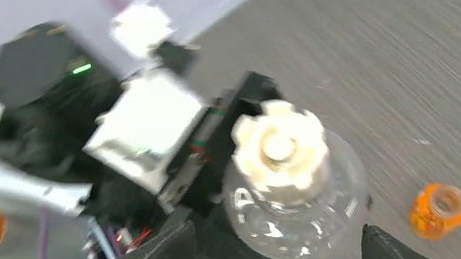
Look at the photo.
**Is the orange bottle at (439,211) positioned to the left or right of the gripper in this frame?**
Easy: right.

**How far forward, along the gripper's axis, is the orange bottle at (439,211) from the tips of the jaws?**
17.4 cm forward.

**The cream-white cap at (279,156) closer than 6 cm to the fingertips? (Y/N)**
Y

